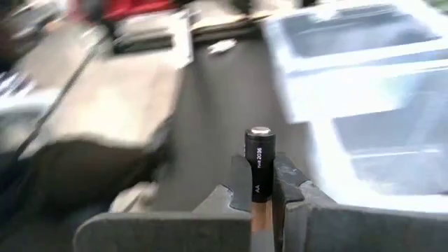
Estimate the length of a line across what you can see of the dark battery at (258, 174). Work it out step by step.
Actual size ≈ 3.1 cm
Edges: (257, 201), (260, 127)
Size in the image = √((260 - 257)² + (201 - 127)²) = 74 px
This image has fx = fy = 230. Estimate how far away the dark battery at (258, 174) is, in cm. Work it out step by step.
Distance = focal length × actual size / size in the image = 230 × 3.1 / 74 = 9.6 cm
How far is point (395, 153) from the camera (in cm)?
36.2
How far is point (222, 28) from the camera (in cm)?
79.1
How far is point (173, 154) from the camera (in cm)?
44.0
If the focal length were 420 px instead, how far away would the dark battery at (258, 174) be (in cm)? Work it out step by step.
Distance = focal length × actual size / size in the image = 420 × 3.1 / 74 = 17.6 cm
